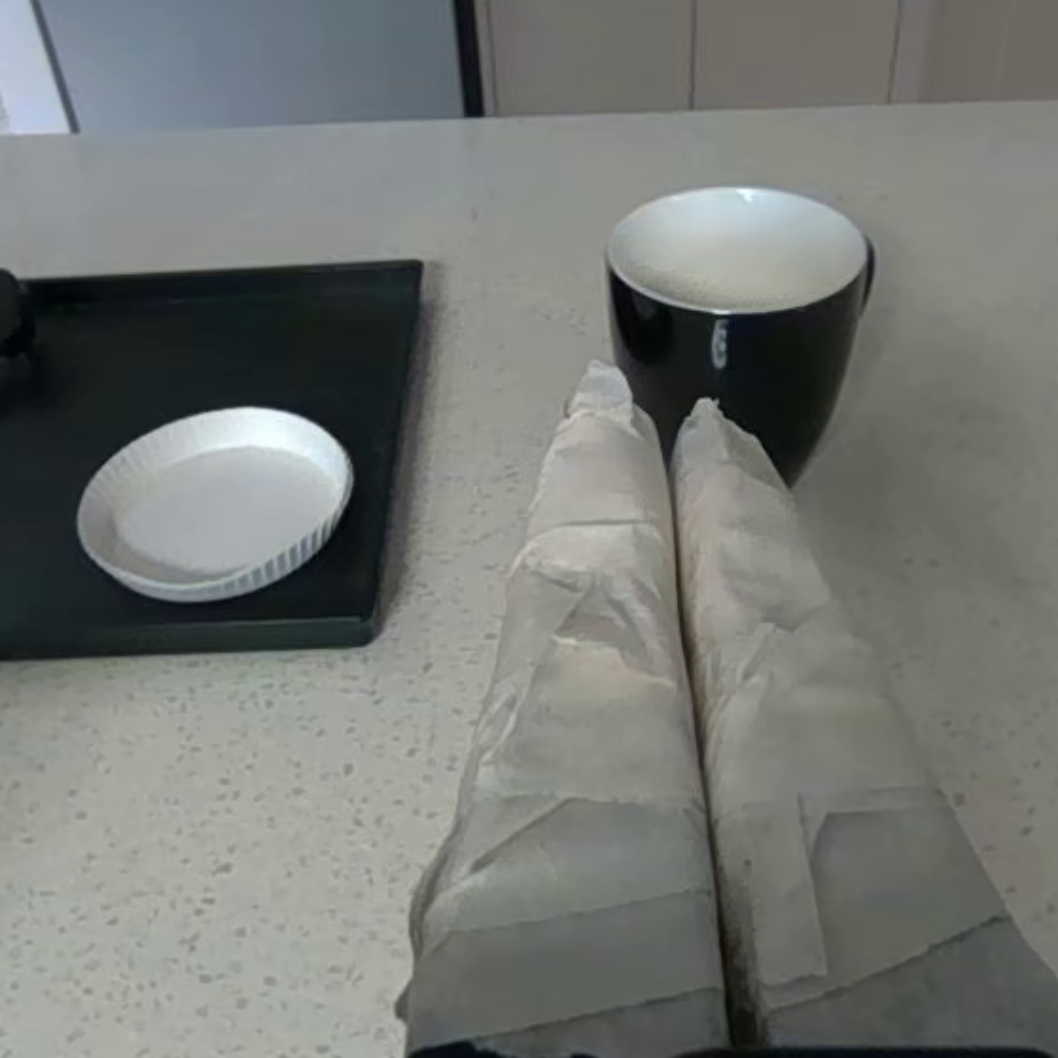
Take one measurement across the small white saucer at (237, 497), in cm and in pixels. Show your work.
Real size ≈ 9.7 cm
Edge pixels: (87, 554), (348, 456)
Apparent size = √((348 - 87)² + (554 - 456)²) = 279 px
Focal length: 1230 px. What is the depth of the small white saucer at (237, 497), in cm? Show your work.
Depth = focal length · real size / apparent size = 1230 · 9.7 / 279 = 42.8 cm
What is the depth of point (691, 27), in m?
1.677
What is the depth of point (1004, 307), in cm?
53.8
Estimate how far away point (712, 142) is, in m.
0.643
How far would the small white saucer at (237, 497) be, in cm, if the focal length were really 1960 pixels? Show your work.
Depth = focal length · real size / apparent size = 1960 · 9.7 / 279 = 68.1 cm
